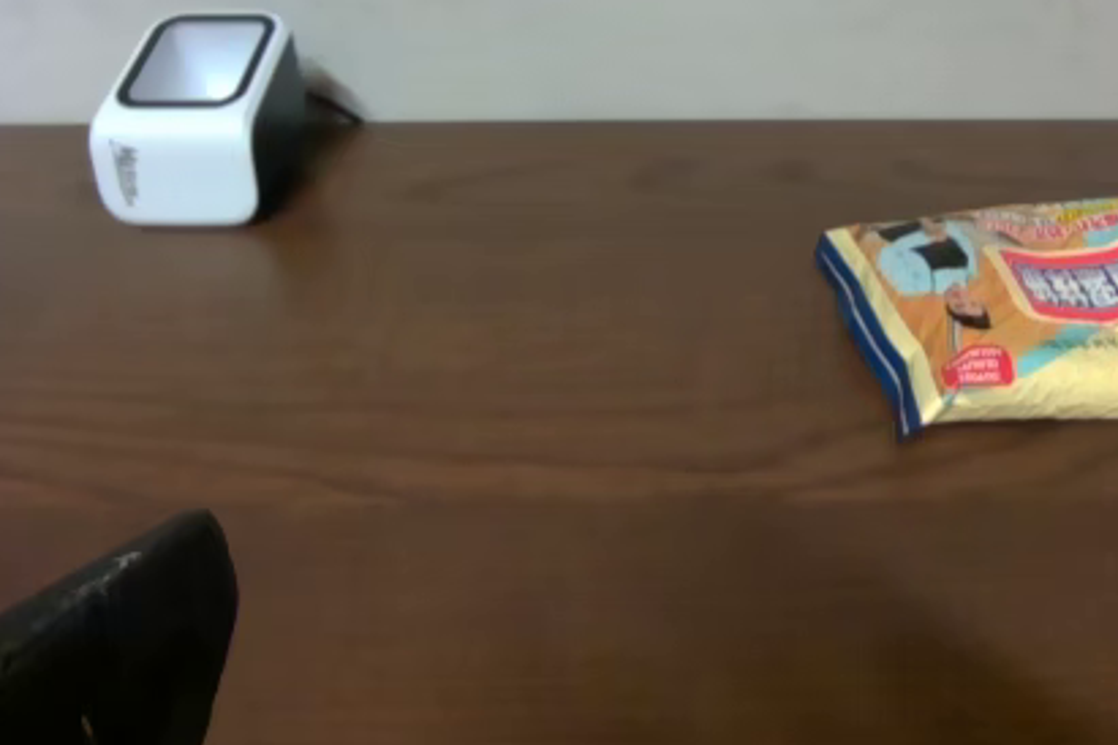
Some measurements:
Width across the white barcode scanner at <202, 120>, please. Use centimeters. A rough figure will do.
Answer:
Around 11 centimeters, I'd say.
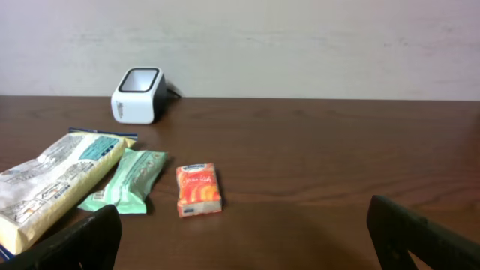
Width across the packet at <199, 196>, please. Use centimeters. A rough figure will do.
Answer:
Around 5 centimeters, I'd say.
